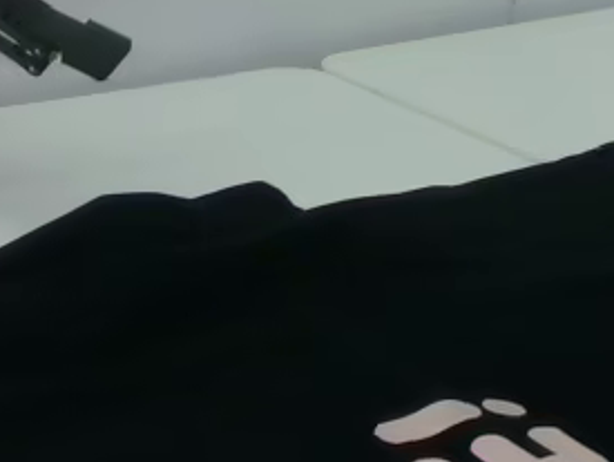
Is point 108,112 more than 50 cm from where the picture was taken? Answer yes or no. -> Yes.
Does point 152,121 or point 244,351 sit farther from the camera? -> It's point 152,121.
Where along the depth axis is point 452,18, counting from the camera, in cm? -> About 96.9 cm.
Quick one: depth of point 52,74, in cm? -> Close to 82.7 cm.
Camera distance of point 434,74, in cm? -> It's 86.0 cm away.
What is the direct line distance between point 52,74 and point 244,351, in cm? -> Somewhere around 39.7 cm.
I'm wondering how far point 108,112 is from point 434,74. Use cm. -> It's about 21.1 cm.
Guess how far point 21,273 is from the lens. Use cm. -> Somewhere near 53.5 cm.
